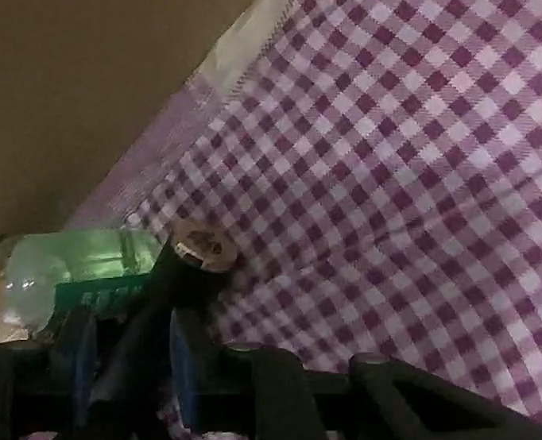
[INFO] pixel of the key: Not in frame
[INFO] depth reading for the cloth at (536,112): 12.5cm
